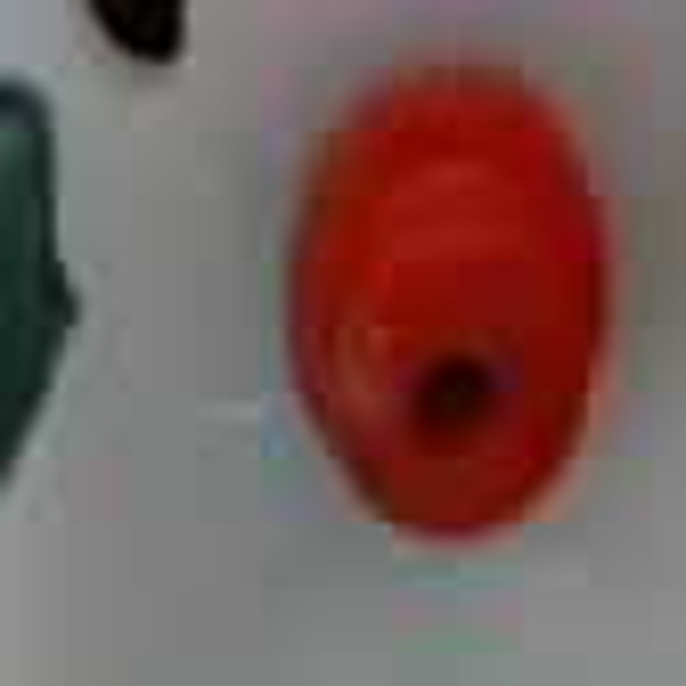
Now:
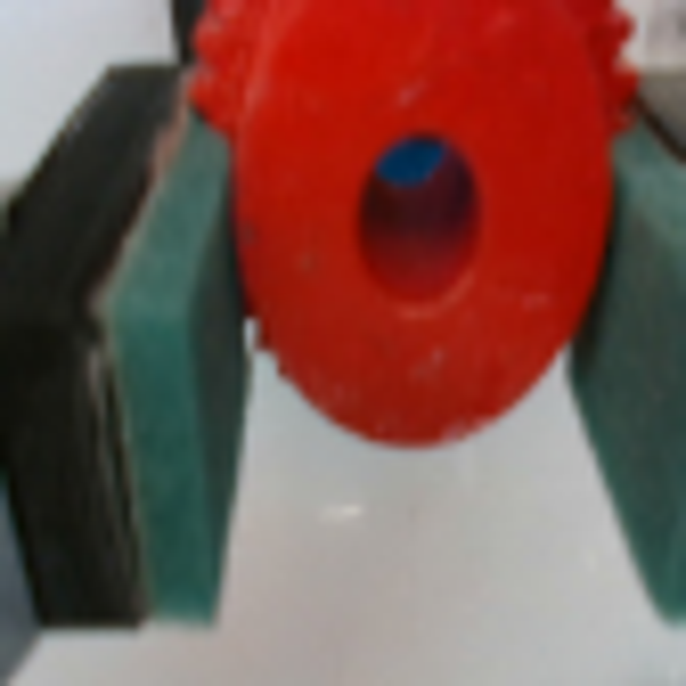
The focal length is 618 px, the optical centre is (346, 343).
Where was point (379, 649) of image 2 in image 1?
out of view
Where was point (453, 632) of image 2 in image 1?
out of view
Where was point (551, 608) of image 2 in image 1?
out of view
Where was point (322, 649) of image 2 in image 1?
out of view
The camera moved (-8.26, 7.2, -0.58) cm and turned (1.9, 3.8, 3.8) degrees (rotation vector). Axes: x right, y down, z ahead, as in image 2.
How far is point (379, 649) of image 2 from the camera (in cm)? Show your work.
Match in image 1: out of view, so can't triangulate
Estimated depth ≈ 34.7 cm
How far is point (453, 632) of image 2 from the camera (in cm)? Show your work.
Match in image 1: out of view, so can't triangulate
Estimated depth ≈ 34.5 cm
